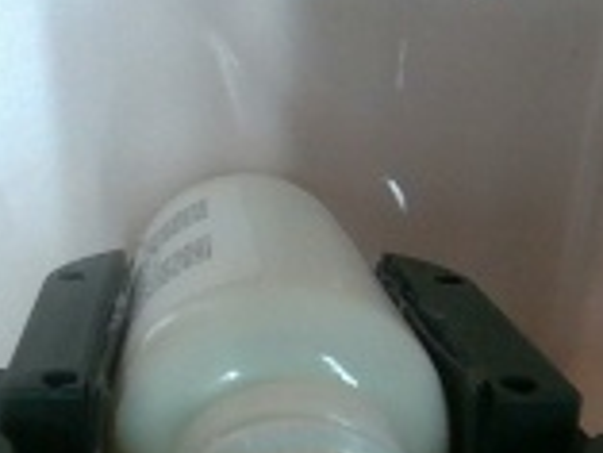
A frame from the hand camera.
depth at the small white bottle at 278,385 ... 73 mm.
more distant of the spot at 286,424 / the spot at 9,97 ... The spot at 9,97.
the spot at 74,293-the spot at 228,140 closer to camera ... The spot at 74,293.
